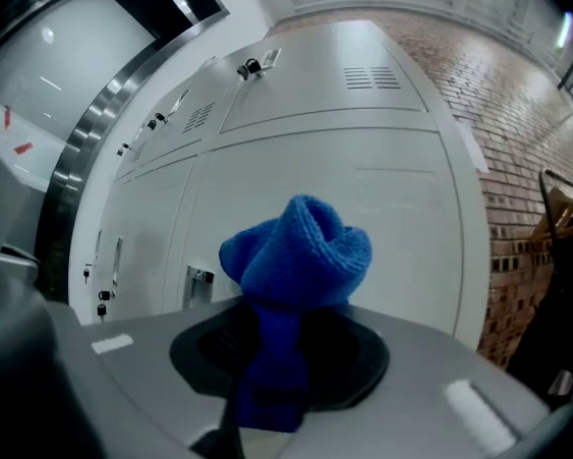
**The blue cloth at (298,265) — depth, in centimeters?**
6.1

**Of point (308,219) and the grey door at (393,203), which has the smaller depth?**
point (308,219)

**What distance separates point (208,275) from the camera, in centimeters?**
13.8

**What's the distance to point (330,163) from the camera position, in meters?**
0.124

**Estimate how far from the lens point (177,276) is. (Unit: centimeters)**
15.3

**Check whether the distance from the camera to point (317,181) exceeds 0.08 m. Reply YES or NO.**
YES.

